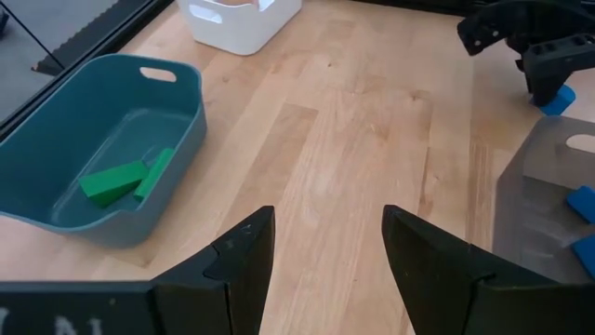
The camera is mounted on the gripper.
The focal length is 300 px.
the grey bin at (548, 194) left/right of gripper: right
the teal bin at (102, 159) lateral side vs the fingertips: left
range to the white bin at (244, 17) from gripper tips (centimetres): 38.0
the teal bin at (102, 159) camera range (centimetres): 35.3
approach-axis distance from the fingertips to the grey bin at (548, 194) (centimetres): 18.8
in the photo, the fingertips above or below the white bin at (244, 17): below
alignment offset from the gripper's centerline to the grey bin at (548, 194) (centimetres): right: 24.9, down: 7.5
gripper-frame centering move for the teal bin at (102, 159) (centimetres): left: 24.4, down: 5.3
